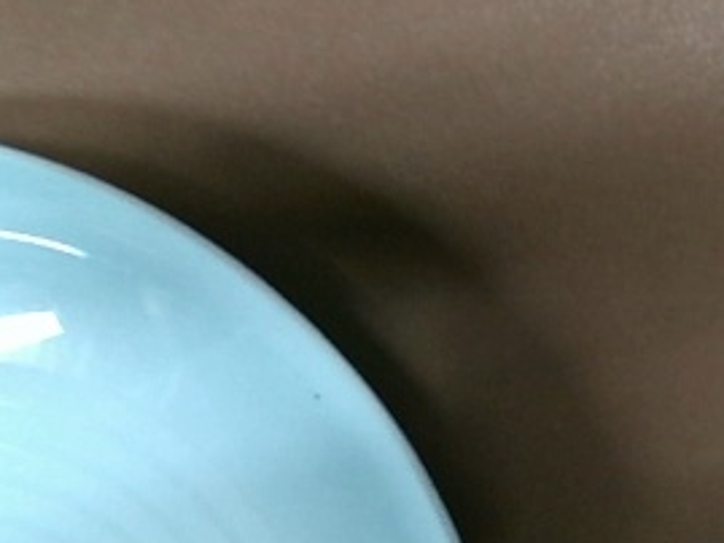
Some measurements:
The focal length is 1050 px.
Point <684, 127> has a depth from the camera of 14.0 centimeters.
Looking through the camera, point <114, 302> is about 15.4 centimeters away.
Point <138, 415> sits 15.8 centimeters from the camera.
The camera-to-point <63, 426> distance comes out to 16.2 centimeters.
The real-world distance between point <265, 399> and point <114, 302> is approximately 2.5 centimeters.
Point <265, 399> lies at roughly 15.2 centimeters from the camera.
